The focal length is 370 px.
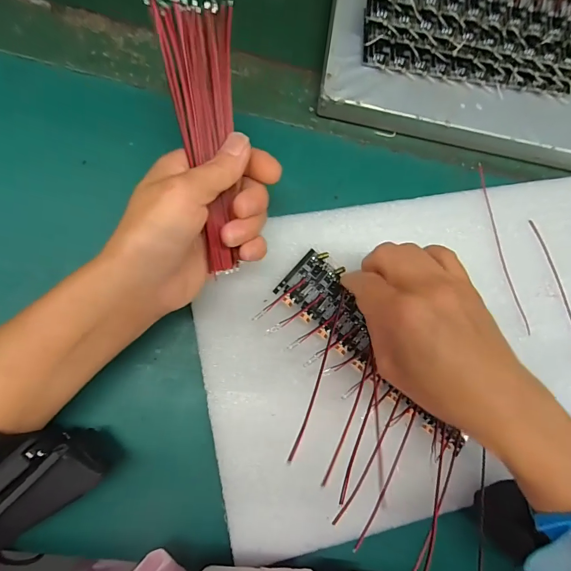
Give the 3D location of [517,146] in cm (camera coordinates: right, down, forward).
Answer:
(17.6, -10.5, 29.2)

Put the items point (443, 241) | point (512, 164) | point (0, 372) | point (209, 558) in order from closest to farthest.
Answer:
point (0, 372)
point (209, 558)
point (443, 241)
point (512, 164)

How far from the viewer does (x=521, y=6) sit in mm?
278

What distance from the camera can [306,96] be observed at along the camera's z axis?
288 mm

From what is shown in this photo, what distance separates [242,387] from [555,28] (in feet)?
1.097

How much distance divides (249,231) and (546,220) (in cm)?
23.1

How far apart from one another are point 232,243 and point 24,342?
108mm

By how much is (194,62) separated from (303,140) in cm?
10.2

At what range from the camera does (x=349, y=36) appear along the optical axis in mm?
275

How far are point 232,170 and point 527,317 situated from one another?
0.768 ft

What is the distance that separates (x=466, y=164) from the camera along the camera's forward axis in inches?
11.83

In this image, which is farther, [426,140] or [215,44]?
[426,140]

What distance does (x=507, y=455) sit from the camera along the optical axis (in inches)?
6.90

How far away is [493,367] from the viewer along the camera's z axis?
0.180 m

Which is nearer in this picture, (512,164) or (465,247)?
(465,247)

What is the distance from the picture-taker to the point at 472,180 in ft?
0.943

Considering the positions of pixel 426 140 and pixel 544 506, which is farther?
pixel 426 140

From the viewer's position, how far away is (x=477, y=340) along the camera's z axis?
184mm

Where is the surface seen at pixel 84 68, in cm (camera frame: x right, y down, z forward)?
(-14.2, -15.2, 26.9)

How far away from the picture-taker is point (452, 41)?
0.878 feet

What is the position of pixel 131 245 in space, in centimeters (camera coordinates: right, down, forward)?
(-7.0, -1.8, 17.1)

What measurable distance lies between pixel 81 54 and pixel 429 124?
253 mm

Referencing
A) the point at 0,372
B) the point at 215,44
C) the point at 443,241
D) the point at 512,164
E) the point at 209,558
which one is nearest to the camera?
the point at 0,372
